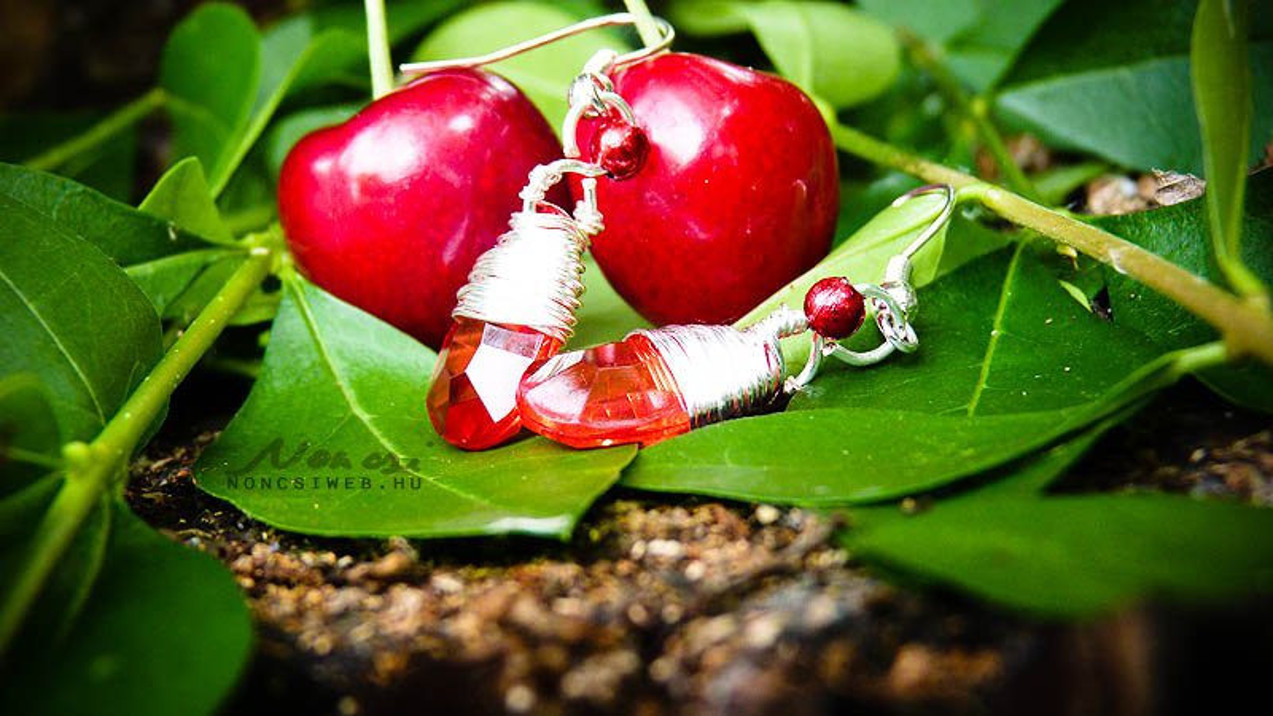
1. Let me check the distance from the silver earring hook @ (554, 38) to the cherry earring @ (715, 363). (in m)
Approx. 0.034 meters.
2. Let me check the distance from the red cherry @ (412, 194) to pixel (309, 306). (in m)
Approx. 0.014 meters.
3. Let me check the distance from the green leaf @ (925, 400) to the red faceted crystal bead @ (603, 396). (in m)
Approx. 0.025 meters.
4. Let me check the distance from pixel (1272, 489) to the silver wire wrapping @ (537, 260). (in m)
Approx. 0.056 meters.
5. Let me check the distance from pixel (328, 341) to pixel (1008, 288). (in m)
Approx. 0.059 meters.
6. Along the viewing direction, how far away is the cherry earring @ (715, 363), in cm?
Approx. 10.6 centimeters.
